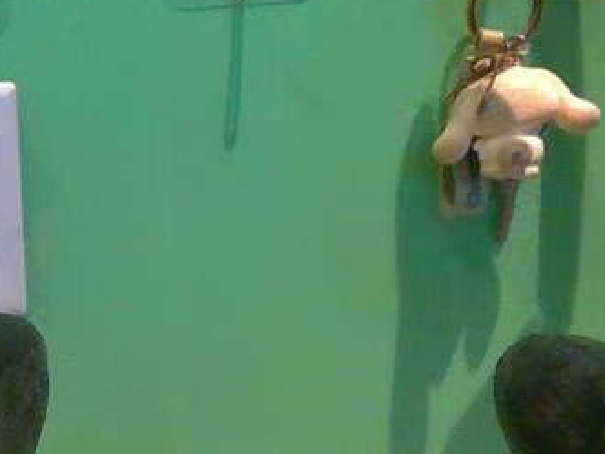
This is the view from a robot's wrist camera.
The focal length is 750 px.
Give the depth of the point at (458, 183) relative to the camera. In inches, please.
12.0 in
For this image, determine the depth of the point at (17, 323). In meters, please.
0.092 m
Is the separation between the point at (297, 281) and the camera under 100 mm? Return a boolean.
false
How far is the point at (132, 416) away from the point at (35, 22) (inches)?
6.2 in
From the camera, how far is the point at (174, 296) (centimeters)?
28.2 cm
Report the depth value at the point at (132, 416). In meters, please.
0.299 m
